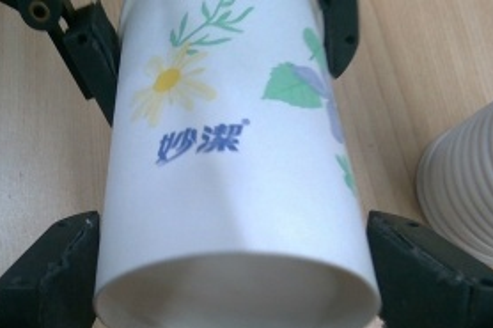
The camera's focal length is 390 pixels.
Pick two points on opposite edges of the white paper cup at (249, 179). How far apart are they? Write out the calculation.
Actual span ~ 4.6 cm
Edge pixels: (109, 179), (352, 179)
Span in pixels = 352 - 109 = 243 px
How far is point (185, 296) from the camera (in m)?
0.086
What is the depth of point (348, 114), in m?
0.202
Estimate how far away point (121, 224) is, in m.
0.070
